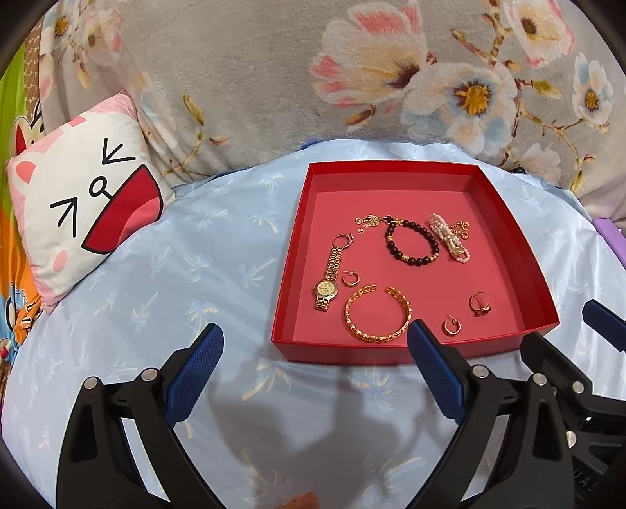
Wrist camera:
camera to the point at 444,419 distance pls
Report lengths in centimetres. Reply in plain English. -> The point at 444,419 is at a depth of 13.0 centimetres.
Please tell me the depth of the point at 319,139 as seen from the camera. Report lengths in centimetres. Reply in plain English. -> Relative to the camera, the point at 319,139 sits at a depth of 39.0 centimetres.
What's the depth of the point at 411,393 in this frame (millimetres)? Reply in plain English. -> The distance from the camera to the point at 411,393 is 152 millimetres.
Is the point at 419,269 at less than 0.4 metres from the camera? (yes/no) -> Yes.
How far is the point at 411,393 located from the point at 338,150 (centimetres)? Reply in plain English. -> Going straight from the point at 411,393 to the point at 338,150 covers 35.8 centimetres.
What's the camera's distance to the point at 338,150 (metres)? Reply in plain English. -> The camera is separated from the point at 338,150 by 0.373 metres.
